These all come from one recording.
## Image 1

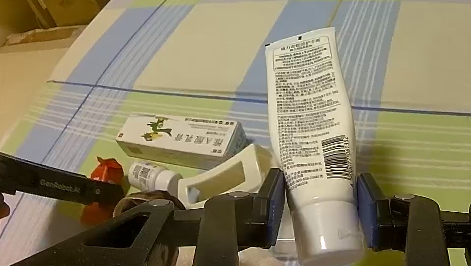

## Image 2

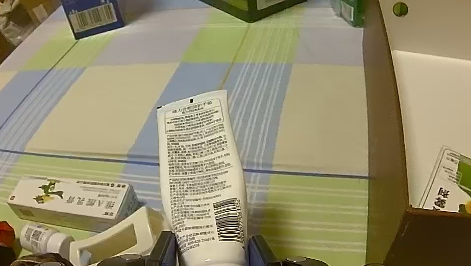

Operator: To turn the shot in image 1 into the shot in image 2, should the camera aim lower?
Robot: no
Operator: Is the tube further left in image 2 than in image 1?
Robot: yes
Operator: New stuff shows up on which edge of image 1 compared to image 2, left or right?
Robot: left
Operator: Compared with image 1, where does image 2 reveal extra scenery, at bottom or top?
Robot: top
